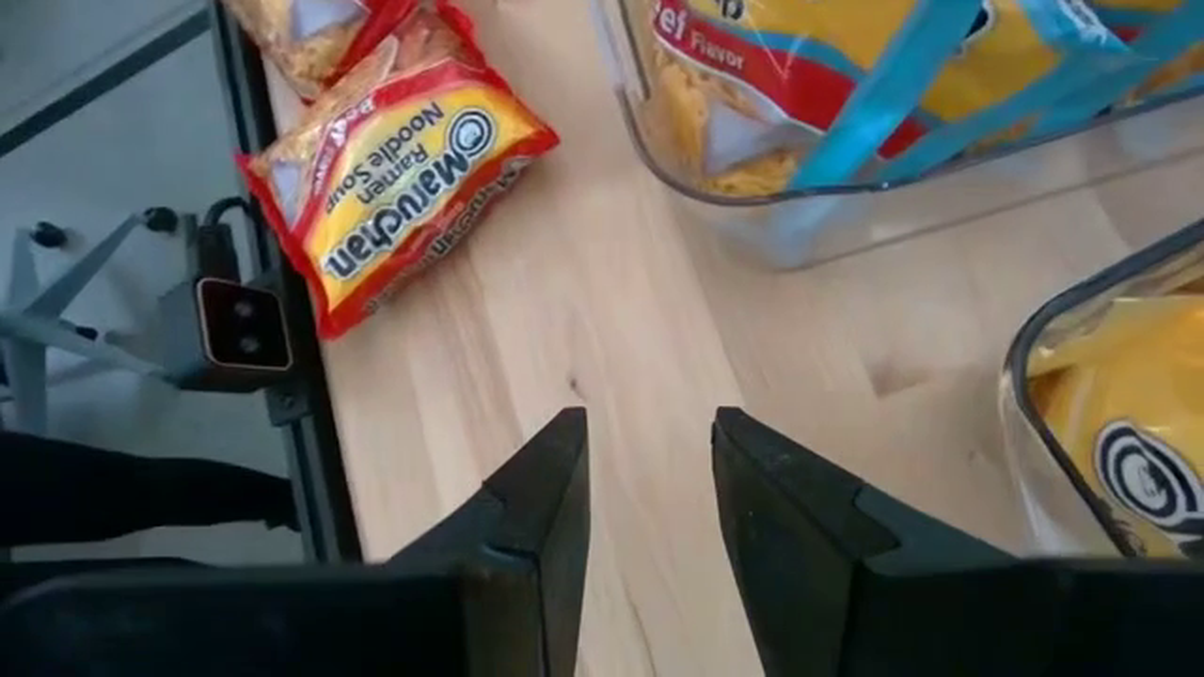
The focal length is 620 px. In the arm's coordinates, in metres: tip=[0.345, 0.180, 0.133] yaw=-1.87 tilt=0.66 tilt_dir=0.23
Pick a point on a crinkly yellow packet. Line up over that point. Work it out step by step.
Crinkly yellow packet: pixel (416, 141)
Where the gripper would land: (756, 451)
Gap right in the picture ~ -0.132 m
Gap up in the picture ~ 0.132 m
Picture right, in the arm's axes = (cos(yaw), sin(yaw)) = (cos(-1.87), sin(-1.87)) = (-0.295, -0.956)
Picture up, in the arm's axes = (-sin(yaw), cos(yaw)) = (0.956, -0.295)
Move = gap right * picture right + gap up * picture up = -0.132 * (-0.295, -0.956) + 0.132 * (0.956, -0.295) = (0.165, 0.087) m
New position = tip + move = (0.345, 0.180) + (0.165, 0.087) = (0.510, 0.267) m
Length of the move = sqrt(0.165**2 + 0.087**2) = 0.187 m
Lined up already (within 0.02 m)? 0.187 >= 0.02, so no
